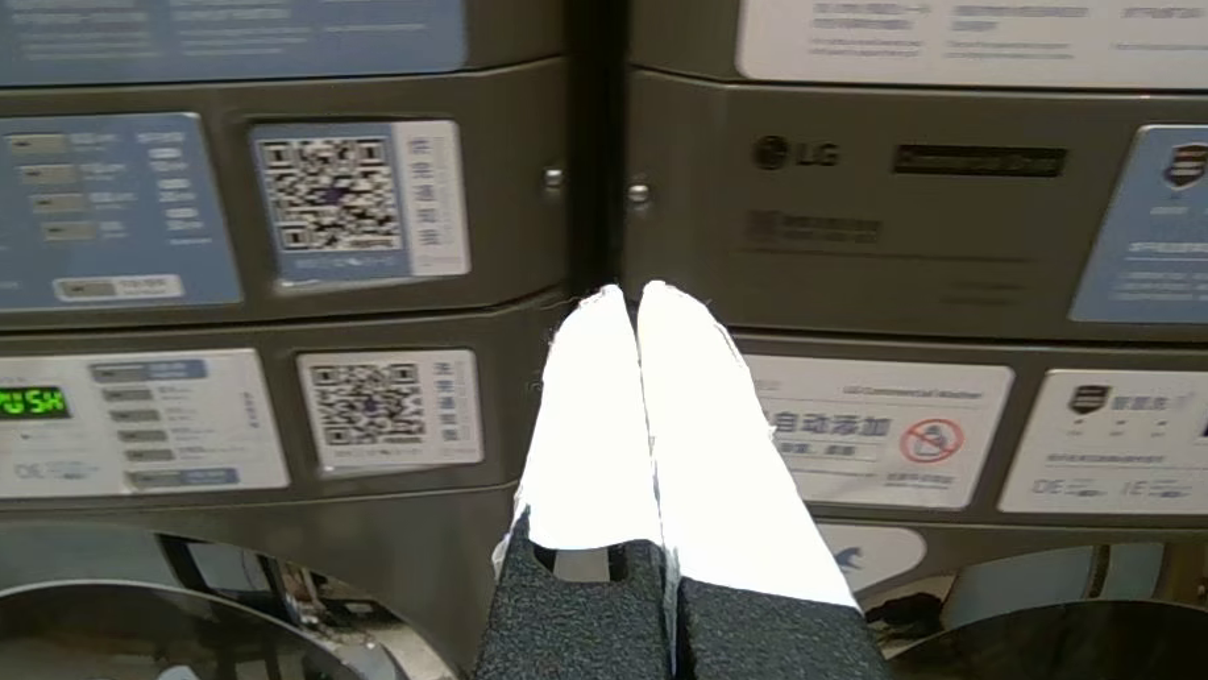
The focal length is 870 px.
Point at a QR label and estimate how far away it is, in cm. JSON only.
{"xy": [393, 399], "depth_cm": 51.3}
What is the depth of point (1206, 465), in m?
0.495
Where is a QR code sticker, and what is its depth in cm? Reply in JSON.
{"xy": [328, 171], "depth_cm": 42.9}
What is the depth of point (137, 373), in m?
0.484
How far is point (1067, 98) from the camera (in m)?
0.380
